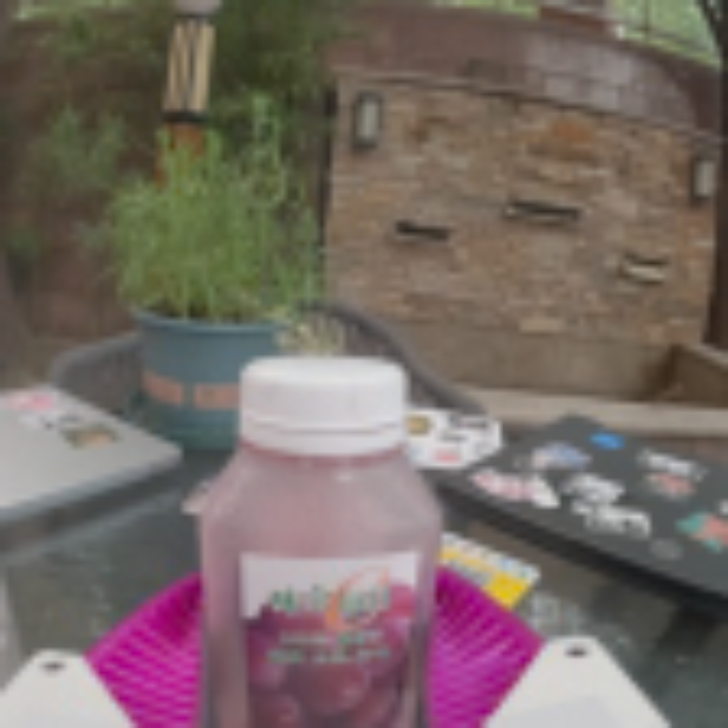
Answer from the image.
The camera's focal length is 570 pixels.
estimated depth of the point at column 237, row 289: 470 millimeters
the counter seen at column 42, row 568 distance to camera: 279 millimeters
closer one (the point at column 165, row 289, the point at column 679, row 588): The point at column 679, row 588
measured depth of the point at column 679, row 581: 304 millimeters
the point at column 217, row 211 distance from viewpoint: 466 millimeters
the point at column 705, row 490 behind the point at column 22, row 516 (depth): 103 millimeters
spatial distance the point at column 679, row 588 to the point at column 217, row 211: 461 millimeters
